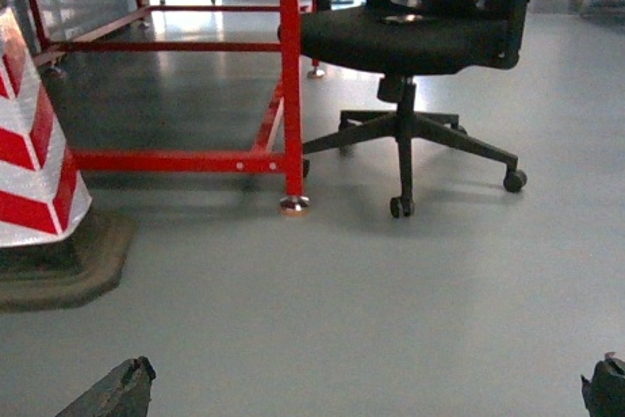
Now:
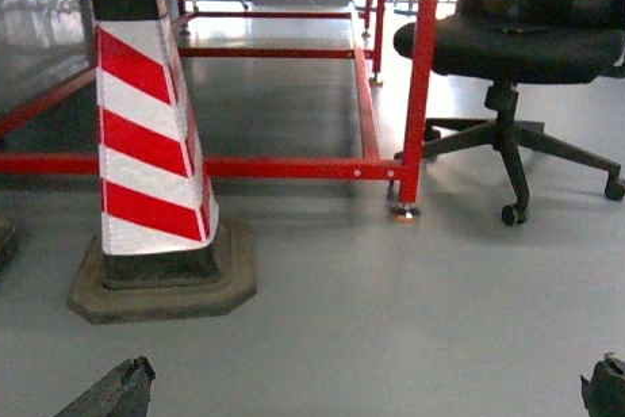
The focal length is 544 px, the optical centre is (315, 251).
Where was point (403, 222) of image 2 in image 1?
[291, 215]
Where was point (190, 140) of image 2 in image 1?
[39, 133]
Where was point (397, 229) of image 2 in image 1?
[282, 222]
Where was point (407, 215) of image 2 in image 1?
[296, 208]
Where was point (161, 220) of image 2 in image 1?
[12, 213]
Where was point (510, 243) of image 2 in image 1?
[395, 235]
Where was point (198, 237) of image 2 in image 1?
[52, 230]
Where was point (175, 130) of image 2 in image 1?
[16, 123]
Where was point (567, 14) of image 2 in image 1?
[466, 4]
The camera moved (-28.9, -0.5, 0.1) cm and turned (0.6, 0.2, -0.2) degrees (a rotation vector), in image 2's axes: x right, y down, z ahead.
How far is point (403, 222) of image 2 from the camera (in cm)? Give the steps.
In image 1: (291, 215)
Lens distortion: small
With the camera's turn undone = (291, 215) rotated by (-0.6, -0.2, 0.2) degrees = (289, 221)
Parallax in x = 289 - 403 = -114 px
Pixels from centre = 289 - 315 = -26 px
Depth = (focal length × move right - pixels from centre × move ahead) / parallax = (544 × (-28.9) - (-26) × 0.1) / (-114) = (-15721.6 - (-2.6)) / (-114) = -15719 / (-114) = 137.9 cm
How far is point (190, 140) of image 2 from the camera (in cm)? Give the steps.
In image 1: (39, 133)
Lens distortion: small
With the camera's turn undone = (39, 133) rotated by (-0.6, -0.2, 0.2) degrees = (38, 138)
Parallax in x = 38 - 190 = -152 px
Pixels from centre = 38 - 315 = -277 px
Depth = (focal length × move right - pixels from centre × move ahead) / parallax = (544 × (-28.9) - (-277) × 0.1) / (-152) = (-15721.6 - (-27.7)) / (-152) = -15693.9 / (-152) = 103.2 cm
